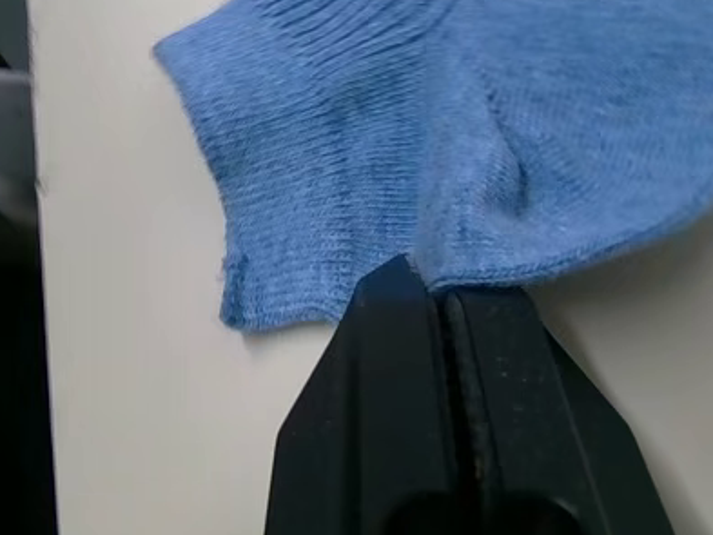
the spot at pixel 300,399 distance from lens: 71 mm
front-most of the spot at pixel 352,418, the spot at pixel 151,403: The spot at pixel 352,418
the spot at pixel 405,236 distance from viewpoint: 103 mm
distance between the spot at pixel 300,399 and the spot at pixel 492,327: 21 mm
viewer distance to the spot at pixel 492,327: 75 mm
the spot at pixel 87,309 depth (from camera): 124 mm
